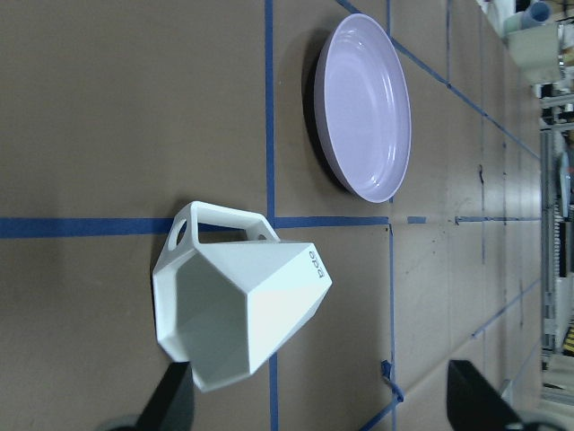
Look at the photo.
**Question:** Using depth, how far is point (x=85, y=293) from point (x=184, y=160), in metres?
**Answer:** My estimate is 0.101 metres.

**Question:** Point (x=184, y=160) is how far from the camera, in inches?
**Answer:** Approximately 10.6 inches.

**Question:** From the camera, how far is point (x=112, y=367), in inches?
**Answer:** I'd say 8.8 inches.

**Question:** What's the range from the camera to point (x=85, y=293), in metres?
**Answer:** Estimated at 0.211 metres.

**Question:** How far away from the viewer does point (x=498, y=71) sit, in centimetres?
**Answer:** That's 105.7 centimetres.

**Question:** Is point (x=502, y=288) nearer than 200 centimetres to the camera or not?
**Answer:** Yes.

